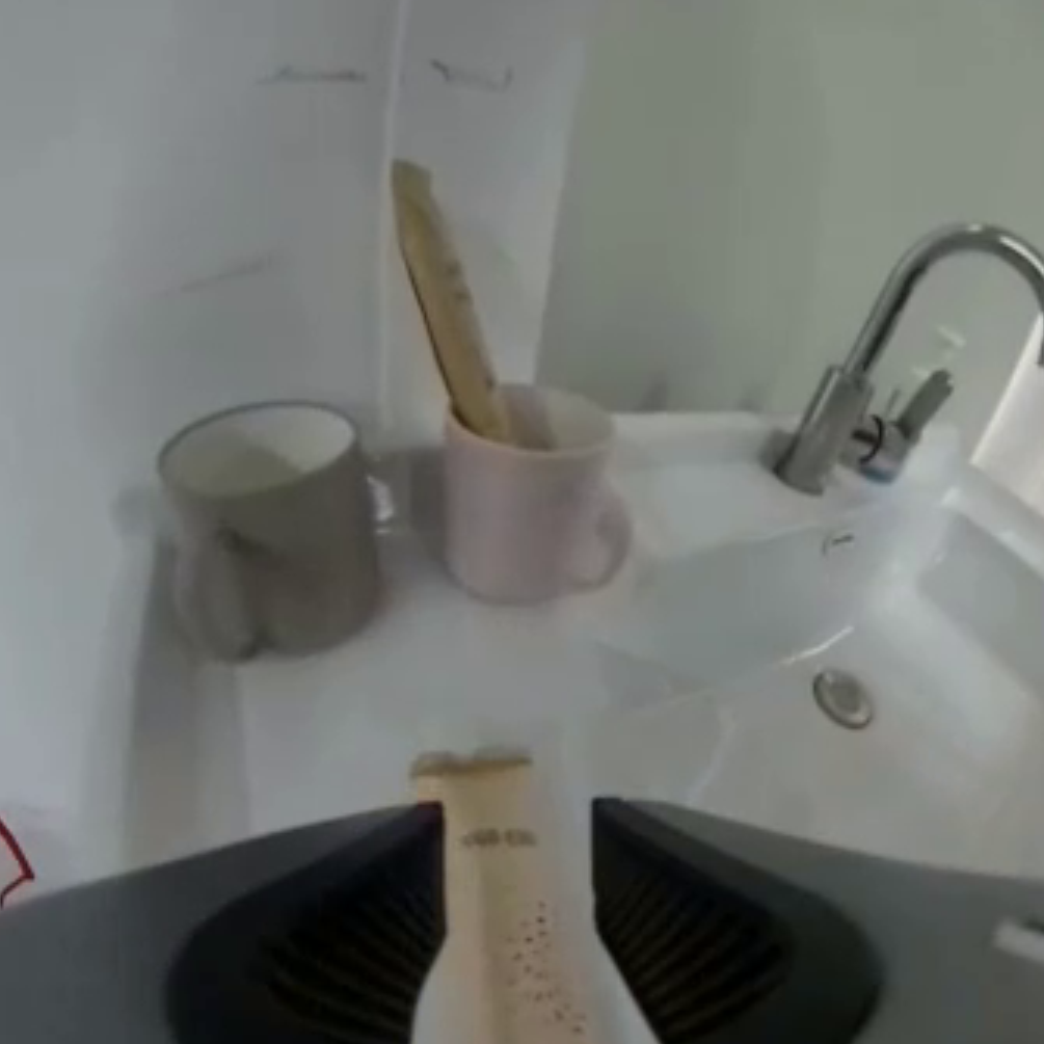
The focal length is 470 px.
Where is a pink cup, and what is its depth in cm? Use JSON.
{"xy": [534, 522], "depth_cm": 21.0}
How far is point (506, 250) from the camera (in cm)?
22.8
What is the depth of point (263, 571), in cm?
16.2
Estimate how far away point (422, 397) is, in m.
0.266
